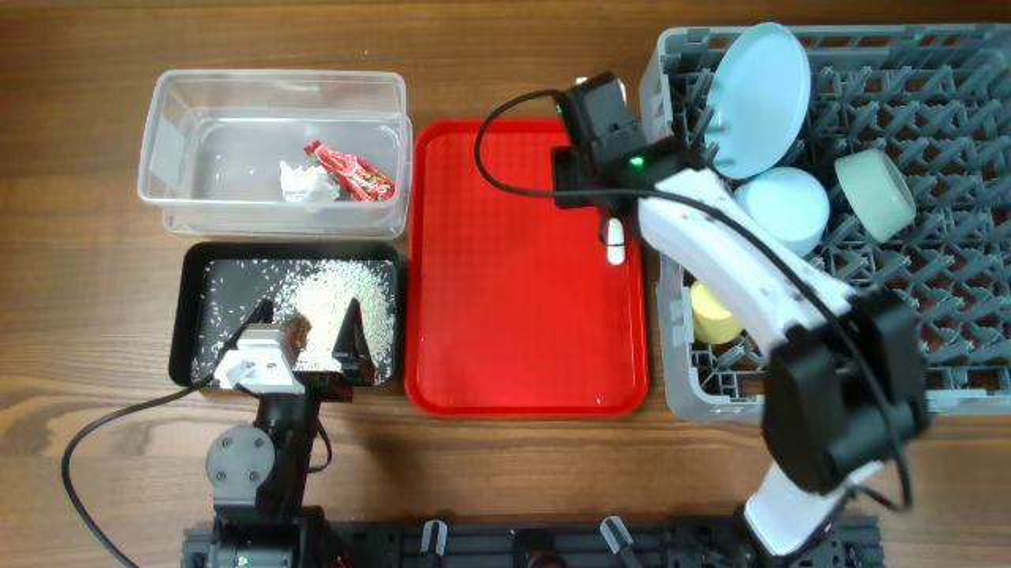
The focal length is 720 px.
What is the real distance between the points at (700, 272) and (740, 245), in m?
0.046
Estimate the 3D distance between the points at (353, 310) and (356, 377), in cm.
6.8
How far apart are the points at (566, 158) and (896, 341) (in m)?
0.405
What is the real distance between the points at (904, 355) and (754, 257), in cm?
11.3
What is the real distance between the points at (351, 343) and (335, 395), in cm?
5.8
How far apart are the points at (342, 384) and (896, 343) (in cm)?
49.3
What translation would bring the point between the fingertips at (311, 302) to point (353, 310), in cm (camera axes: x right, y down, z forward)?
4.8, 0.7, -2.6
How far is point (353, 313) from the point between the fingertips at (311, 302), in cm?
5.8
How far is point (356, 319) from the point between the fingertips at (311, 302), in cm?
5.9
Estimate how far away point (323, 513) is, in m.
0.722
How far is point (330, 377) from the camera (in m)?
0.683
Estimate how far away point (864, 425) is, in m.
0.473
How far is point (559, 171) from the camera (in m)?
0.776
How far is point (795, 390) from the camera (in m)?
0.443
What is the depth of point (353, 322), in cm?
72.0
